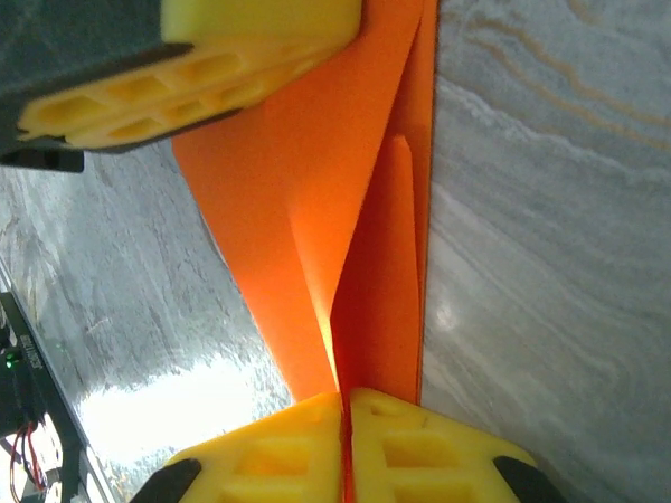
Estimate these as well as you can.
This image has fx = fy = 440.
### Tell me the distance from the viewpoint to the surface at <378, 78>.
8.2 cm

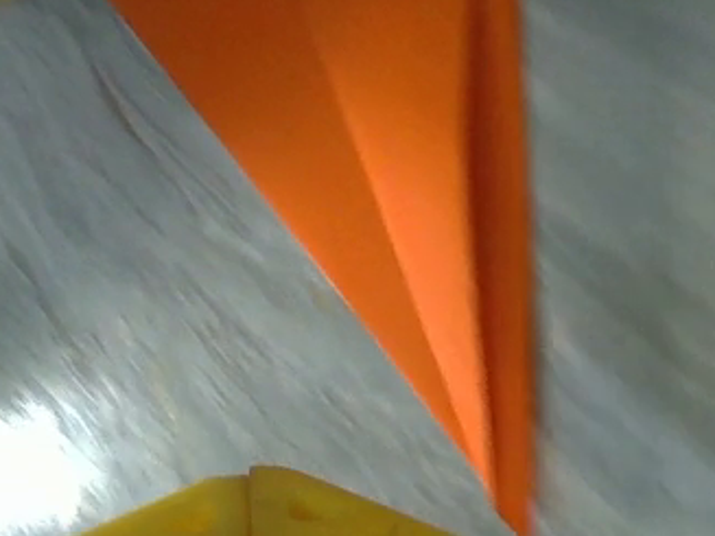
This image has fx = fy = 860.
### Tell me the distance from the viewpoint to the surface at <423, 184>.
12.1 cm

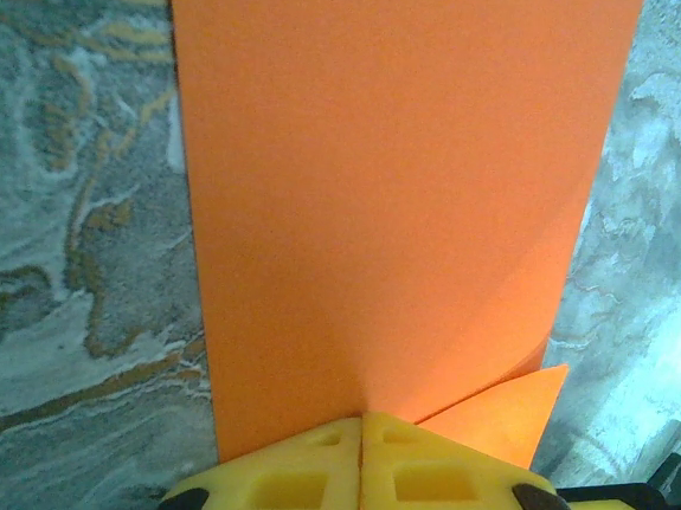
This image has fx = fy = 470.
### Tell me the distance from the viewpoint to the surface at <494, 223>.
9.7 cm

